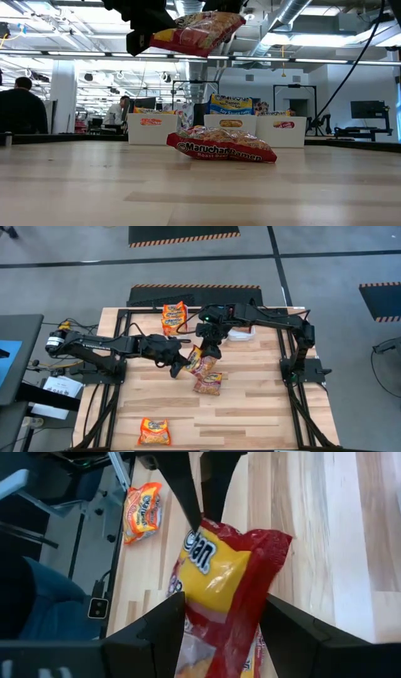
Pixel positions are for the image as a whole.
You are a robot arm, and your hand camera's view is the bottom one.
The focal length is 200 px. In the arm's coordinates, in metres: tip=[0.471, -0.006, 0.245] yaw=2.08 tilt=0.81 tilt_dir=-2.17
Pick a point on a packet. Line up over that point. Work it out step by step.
Packet: pixel (229, 587)
Going straight down, the gripper lands at: (222, 600)
Gap right in the image ≈ 0.010 m
Gap up in the image ≈ 0.003 m
Image right, in the arm's axes = (cos(yaw), sin(yaw)) = (cos(2.08), sin(2.08)) = (-0.487, 0.873)
Image up, in the arm's axes = (-sin(yaw), cos(yaw)) = (-0.873, -0.487)
Move = gap right × image right + gap up × image up = 0.010 × (-0.487, 0.873) + 0.003 × (-0.873, -0.487) = (-0.007, 0.007) m
New position = tip + move = (0.471, -0.006) + (-0.007, 0.007) = (0.464, 0.001) m
Length of the move = √((-0.007)² + 0.007²) = 0.010 m
Already lined up (within 0.02 m)? 0.010 < 0.02, so yes
